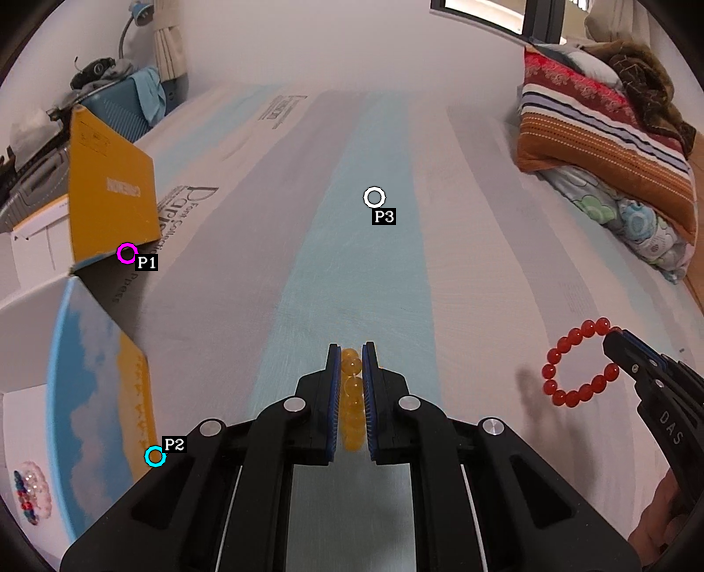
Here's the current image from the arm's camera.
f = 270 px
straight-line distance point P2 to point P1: 277 millimeters
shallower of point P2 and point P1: point P2
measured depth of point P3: 392 millimeters
